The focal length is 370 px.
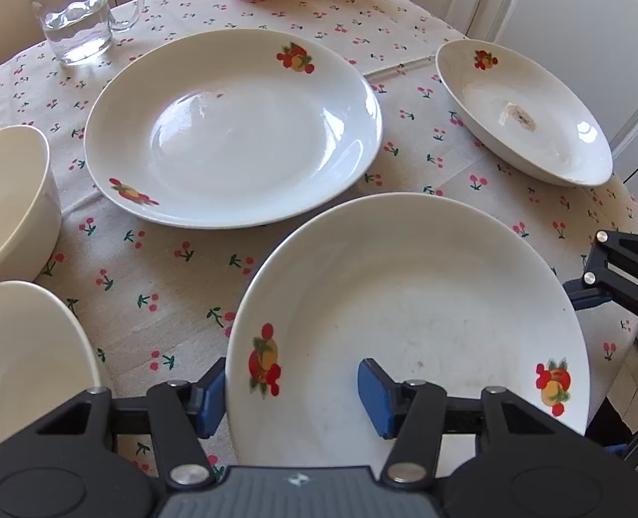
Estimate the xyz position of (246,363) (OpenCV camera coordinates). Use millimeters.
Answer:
(-28, 40, 136)

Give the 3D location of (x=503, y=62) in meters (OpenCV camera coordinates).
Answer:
(0.185, -0.197, 0.297)

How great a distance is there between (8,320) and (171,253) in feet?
0.311

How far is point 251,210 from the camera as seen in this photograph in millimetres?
198

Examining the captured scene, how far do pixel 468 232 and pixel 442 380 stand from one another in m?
0.074

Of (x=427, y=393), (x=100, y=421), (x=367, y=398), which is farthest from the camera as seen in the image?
(x=367, y=398)

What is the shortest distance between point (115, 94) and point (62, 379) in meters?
0.179

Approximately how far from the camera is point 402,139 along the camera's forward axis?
248 millimetres

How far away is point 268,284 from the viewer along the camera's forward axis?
14.8 cm

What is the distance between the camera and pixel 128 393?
0.152m

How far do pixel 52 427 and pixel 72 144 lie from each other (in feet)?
0.736

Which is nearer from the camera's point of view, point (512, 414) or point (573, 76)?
point (512, 414)

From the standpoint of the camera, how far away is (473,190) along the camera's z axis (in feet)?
0.773

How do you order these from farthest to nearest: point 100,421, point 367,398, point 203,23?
point 203,23
point 367,398
point 100,421

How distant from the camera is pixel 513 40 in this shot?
2.418 feet

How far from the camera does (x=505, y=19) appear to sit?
0.714 meters

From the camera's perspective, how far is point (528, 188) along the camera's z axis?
24.6 centimetres

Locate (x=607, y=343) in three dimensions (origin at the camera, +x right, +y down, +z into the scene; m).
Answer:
(0.203, 0.055, 0.195)

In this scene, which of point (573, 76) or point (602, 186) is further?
point (573, 76)

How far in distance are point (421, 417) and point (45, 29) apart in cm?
38.6

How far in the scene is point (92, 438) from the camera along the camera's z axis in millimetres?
62

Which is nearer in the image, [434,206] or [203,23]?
[434,206]

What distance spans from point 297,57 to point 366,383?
227mm
